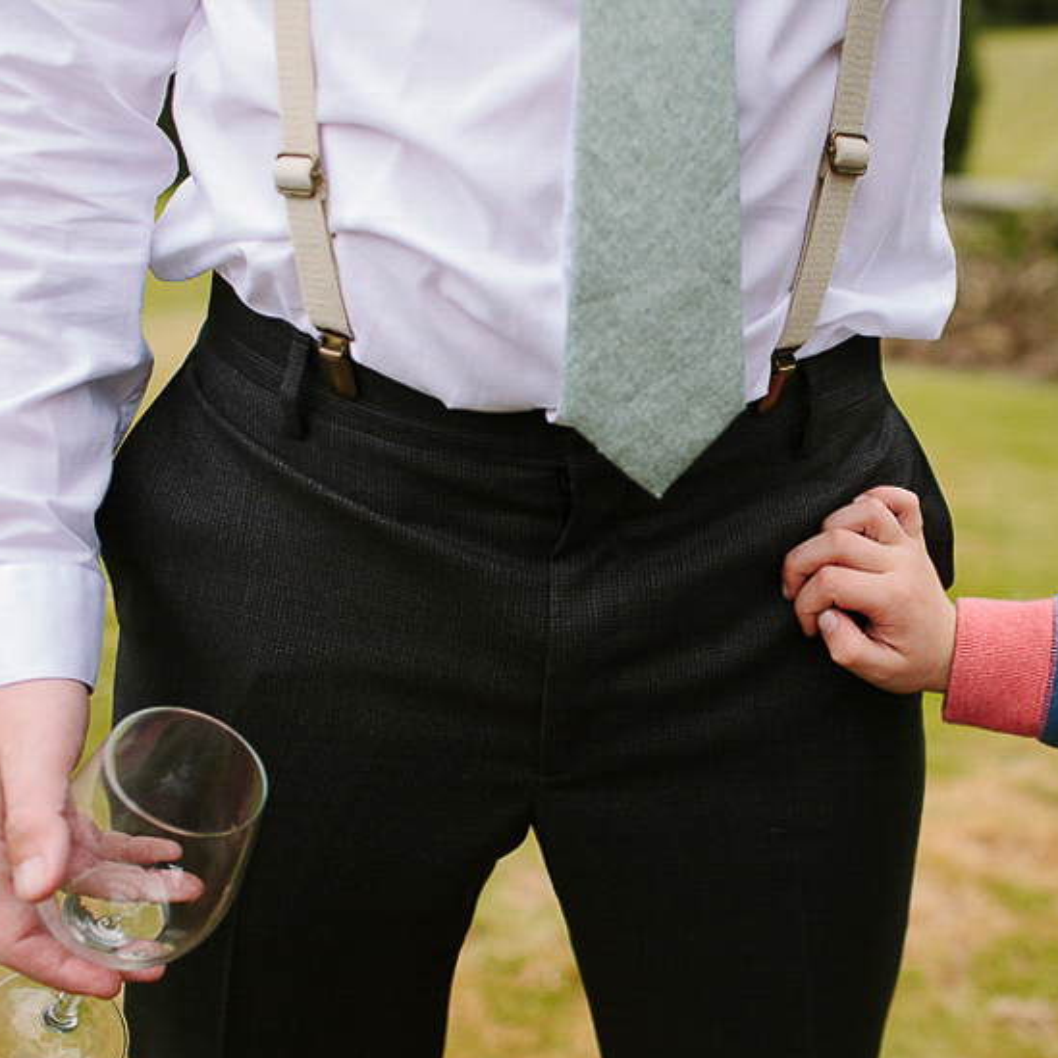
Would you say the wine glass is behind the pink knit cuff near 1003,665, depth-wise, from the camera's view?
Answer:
no
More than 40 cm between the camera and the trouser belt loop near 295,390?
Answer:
yes
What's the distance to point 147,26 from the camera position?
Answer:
about 83.3 cm
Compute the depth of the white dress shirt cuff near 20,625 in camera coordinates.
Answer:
about 83.1 cm
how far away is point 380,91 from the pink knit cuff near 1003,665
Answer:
about 39.6 cm
